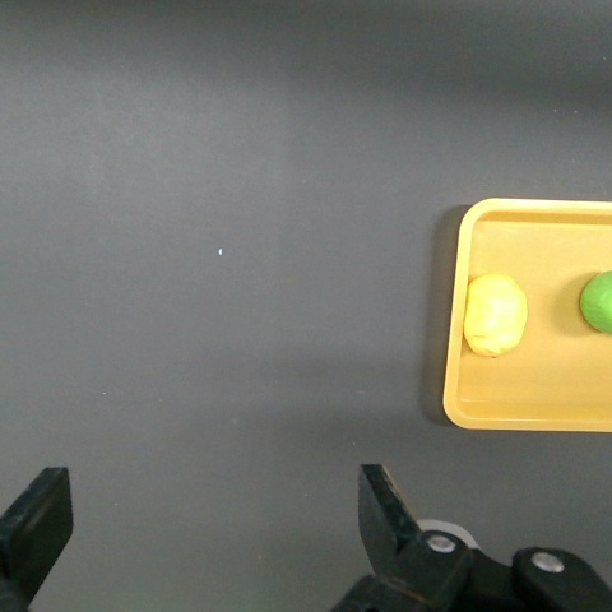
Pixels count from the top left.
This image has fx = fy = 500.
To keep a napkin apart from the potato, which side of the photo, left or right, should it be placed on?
Left.
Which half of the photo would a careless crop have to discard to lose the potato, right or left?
Right.
